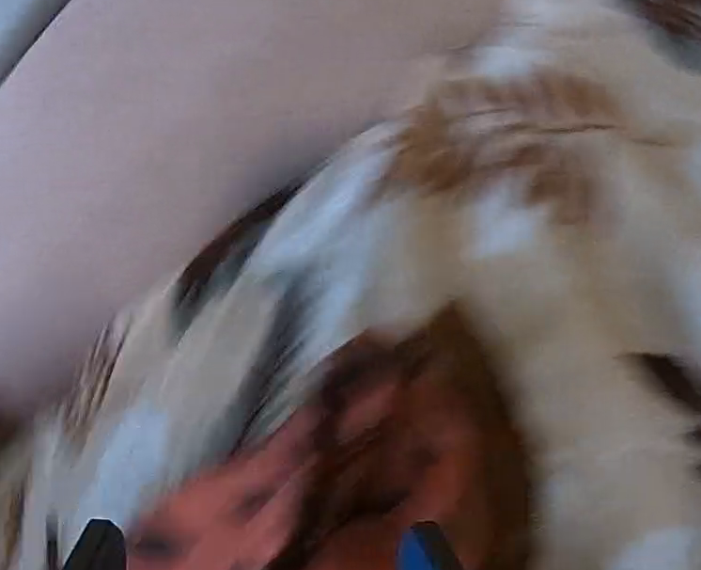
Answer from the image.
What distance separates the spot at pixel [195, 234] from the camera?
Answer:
About 413 mm
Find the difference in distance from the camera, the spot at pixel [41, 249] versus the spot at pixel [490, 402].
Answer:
About 202 mm
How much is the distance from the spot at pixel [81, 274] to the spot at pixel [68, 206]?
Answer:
About 56 mm
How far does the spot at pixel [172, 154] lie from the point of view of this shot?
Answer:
About 391 mm
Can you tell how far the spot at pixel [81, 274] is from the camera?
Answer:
About 419 mm
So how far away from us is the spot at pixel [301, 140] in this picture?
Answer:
About 392 mm
